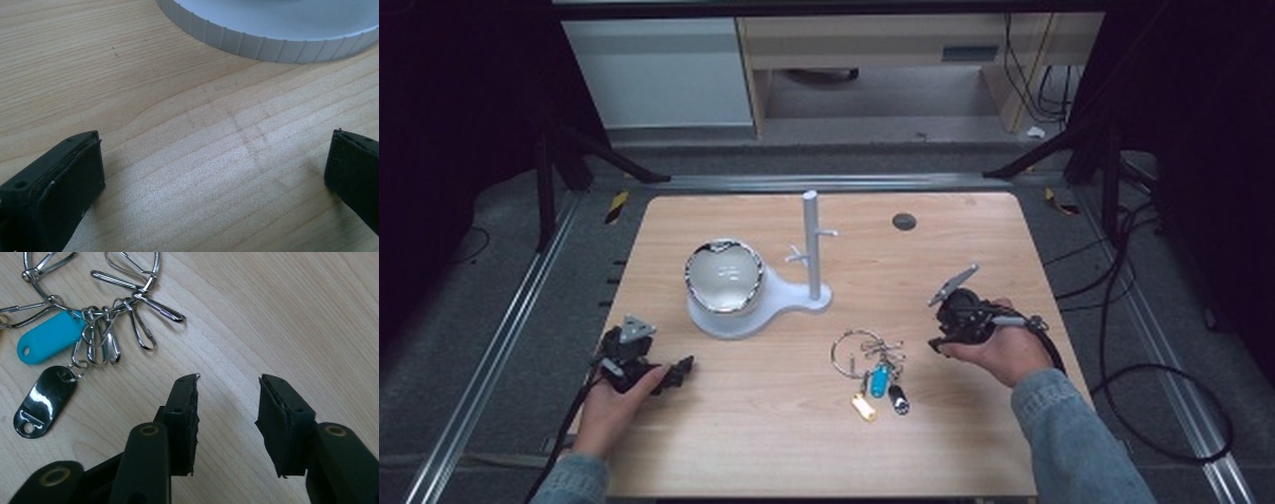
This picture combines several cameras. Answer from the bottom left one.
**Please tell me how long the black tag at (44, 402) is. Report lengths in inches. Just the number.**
1.8

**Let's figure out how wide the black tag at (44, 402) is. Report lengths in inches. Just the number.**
0.9

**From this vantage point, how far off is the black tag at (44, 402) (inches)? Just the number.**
5.4

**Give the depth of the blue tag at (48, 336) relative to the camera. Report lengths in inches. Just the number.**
5.4

